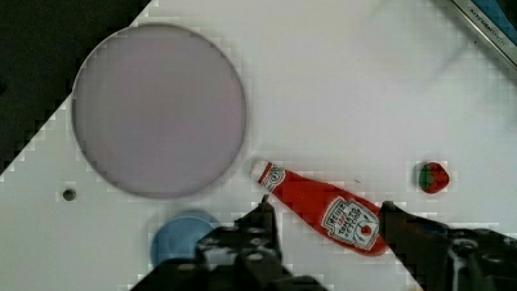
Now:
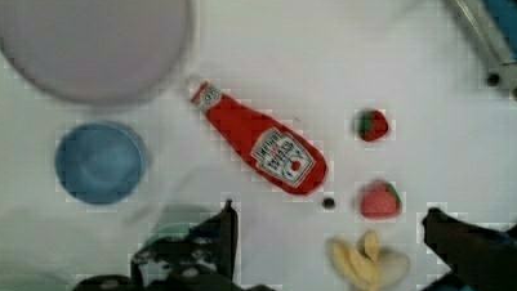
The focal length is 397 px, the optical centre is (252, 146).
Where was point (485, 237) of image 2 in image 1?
on the gripper
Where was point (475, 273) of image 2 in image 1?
on the gripper
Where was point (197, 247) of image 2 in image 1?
on the gripper
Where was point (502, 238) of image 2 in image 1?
on the gripper
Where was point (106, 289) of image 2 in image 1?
on the gripper
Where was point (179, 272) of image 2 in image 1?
on the gripper
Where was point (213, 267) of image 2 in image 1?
on the gripper
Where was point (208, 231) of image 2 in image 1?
on the gripper
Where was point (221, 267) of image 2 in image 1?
on the gripper
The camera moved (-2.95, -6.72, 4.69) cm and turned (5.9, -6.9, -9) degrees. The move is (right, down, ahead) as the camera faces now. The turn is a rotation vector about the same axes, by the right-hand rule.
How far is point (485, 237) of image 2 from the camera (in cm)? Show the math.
In image 1: it moves with the camera, so can't triangulate
Depth ≈ 13.2 cm
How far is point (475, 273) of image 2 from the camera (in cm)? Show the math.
In image 1: it moves with the camera, so can't triangulate
Depth ≈ 13.5 cm
